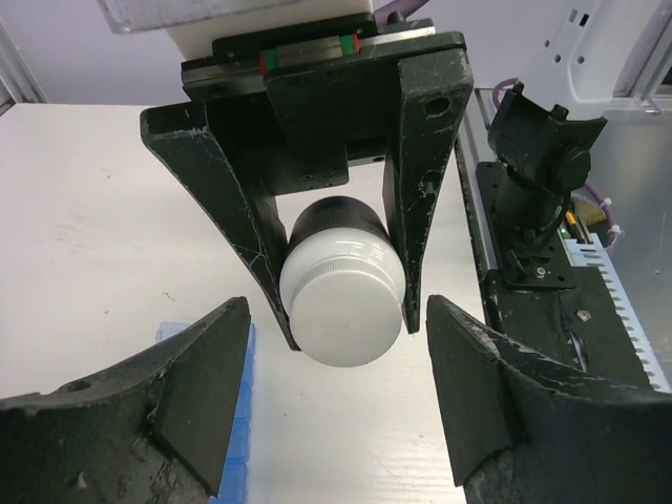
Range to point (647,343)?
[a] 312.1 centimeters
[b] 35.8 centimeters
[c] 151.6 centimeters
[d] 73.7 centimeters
b
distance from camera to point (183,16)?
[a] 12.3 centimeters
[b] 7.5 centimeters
b
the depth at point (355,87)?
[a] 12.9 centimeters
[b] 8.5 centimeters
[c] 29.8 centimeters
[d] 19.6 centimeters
a
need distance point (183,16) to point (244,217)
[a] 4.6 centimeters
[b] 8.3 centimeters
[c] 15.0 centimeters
b
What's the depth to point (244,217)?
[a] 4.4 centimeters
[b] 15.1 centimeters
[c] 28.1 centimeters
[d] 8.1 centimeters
b
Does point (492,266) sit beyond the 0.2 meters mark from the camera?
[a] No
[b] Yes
b
